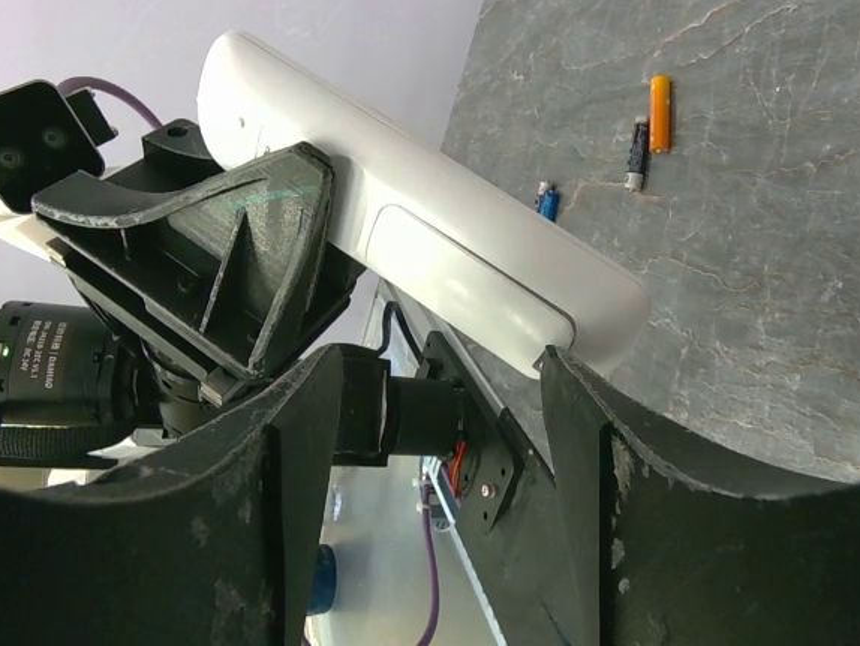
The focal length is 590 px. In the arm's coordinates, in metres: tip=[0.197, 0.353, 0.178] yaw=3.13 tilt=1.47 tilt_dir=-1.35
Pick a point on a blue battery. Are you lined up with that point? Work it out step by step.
Blue battery: at (550, 200)
Spot straight below the gripper: (847, 413)
Error right in the image ≈ -0.151 m
Error up in the image ≈ 0.181 m
Image right, in the arm's axes = (cos(yaw), sin(yaw)) = (cos(3.13), sin(3.13)) = (-1.000, 0.012)
Image up, in the arm's axes = (-sin(yaw), cos(yaw)) = (-0.012, -1.000)
Move = error right × image right + error up × image up = -0.151 × (-1.000, 0.012) + 0.181 × (-0.012, -1.000) = (0.149, -0.183) m
New position = tip + move = (0.197, 0.353) + (0.149, -0.183) = (0.346, 0.170) m
Distance to move = √(0.149² + (-0.183)²) = 0.236 m
Lined up (within 0.02 m)? 0.236 ≥ 0.02, so no
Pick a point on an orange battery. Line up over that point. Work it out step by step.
Orange battery: at (661, 87)
Spot straight below the gripper: (847, 413)
Error right in the image ≈ -0.039 m
Error up in the image ≈ 0.187 m
Image right, in the arm's axes = (cos(yaw), sin(yaw)) = (cos(3.13), sin(3.13)) = (-1.000, 0.012)
Image up, in the arm's axes = (-sin(yaw), cos(yaw)) = (-0.012, -1.000)
Move = error right × image right + error up × image up = -0.039 × (-1.000, 0.012) + 0.187 × (-0.012, -1.000) = (0.037, -0.187) m
New position = tip + move = (0.197, 0.353) + (0.037, -0.187) = (0.234, 0.166) m
Distance to move = √(0.037² + (-0.187)²) = 0.191 m
Lined up already (within 0.02 m)? 0.191 ≥ 0.02, so no
